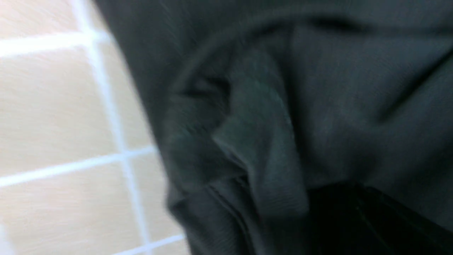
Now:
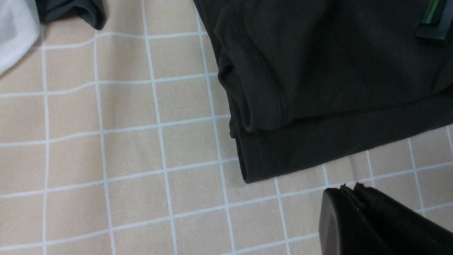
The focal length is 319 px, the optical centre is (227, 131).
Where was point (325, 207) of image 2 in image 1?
on the gripper
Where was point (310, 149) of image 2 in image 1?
out of view
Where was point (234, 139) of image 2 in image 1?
out of view
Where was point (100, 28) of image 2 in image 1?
out of view
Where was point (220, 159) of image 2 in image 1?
out of view
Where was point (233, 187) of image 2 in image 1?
out of view
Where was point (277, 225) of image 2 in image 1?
out of view
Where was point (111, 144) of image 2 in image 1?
out of view
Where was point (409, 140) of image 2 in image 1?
out of view
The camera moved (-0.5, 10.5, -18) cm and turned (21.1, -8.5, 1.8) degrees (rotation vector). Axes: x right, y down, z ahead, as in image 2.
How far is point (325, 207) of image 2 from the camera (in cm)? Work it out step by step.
Match in image 1: it moves with the camera, so can't triangulate
Depth by eye ≈ 11.3 cm
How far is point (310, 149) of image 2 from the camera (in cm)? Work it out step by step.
Match in image 1: out of view, so can't triangulate
Depth by eye ≈ 27.9 cm
